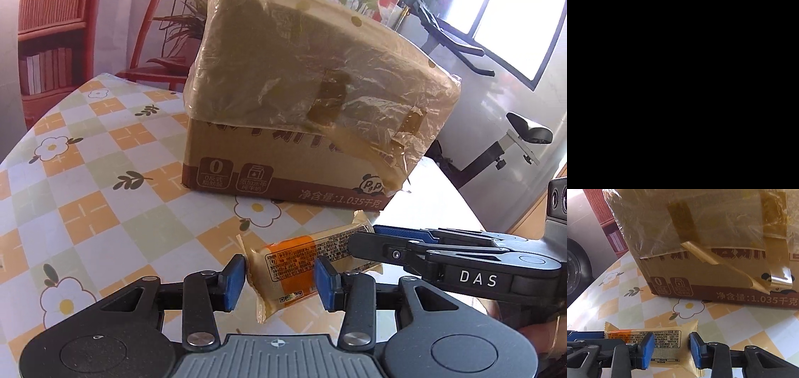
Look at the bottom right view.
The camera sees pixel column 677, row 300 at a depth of 32.6 centimeters.
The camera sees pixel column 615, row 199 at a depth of 22.6 centimeters.
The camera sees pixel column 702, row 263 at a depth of 24.7 centimeters.
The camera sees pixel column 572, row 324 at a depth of 36.4 centimeters.
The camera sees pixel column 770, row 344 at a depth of 20.0 centimeters.
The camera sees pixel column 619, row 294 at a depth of 40.3 centimeters.
